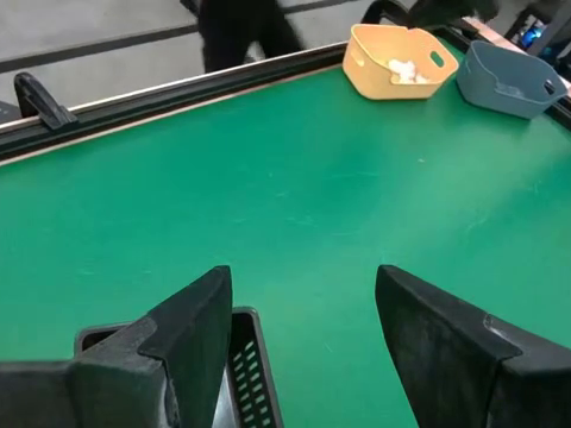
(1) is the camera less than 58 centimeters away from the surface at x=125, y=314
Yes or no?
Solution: Yes.
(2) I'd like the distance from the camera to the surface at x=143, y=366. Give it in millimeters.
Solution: About 54 millimeters.
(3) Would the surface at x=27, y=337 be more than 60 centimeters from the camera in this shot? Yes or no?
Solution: No.
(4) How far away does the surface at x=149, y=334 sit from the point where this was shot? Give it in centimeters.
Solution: About 6.5 centimeters.
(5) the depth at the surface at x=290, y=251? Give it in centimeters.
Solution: About 37.2 centimeters.
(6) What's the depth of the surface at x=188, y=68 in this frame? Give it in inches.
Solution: About 72.2 inches.
